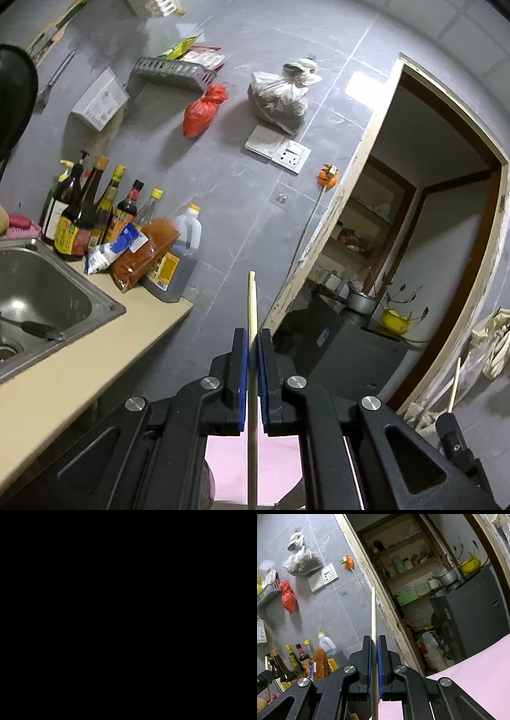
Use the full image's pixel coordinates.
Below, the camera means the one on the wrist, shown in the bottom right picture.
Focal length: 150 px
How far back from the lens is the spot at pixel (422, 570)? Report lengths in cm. 187.6 centimetres
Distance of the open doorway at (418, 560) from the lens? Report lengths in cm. 183.0 centimetres
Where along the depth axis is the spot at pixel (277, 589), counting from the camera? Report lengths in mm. 687 millimetres
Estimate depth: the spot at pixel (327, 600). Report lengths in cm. 70.2 centimetres
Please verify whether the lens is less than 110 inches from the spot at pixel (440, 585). Yes
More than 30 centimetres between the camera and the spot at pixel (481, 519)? Yes
